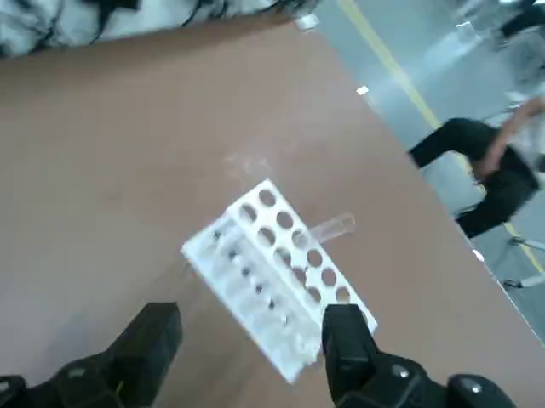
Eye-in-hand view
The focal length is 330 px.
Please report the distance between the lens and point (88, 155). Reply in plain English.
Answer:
The depth of point (88, 155) is 0.384m.
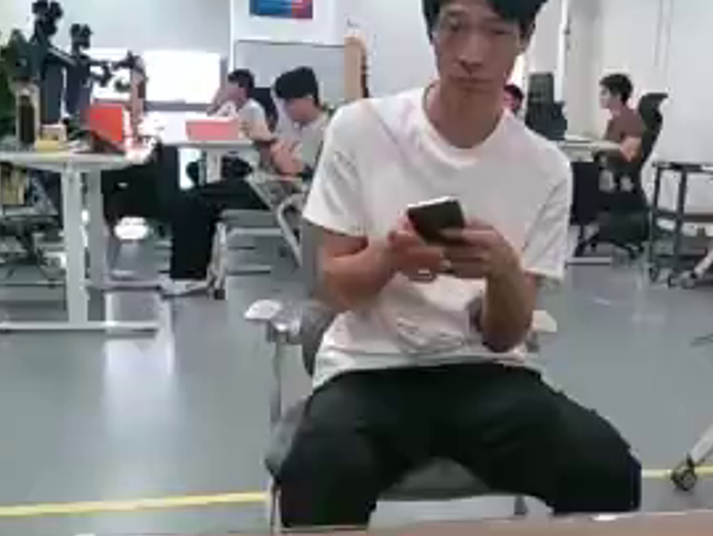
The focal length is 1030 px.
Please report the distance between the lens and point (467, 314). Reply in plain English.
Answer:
The depth of point (467, 314) is 1.541m.
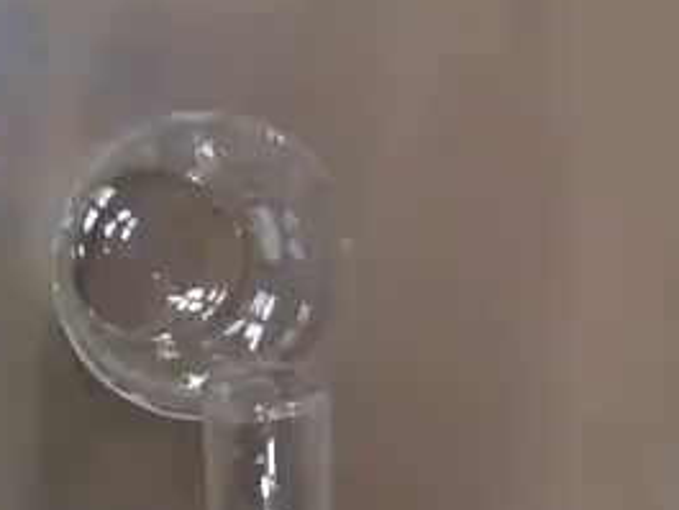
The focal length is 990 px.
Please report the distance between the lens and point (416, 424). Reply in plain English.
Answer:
The depth of point (416, 424) is 0.373m.
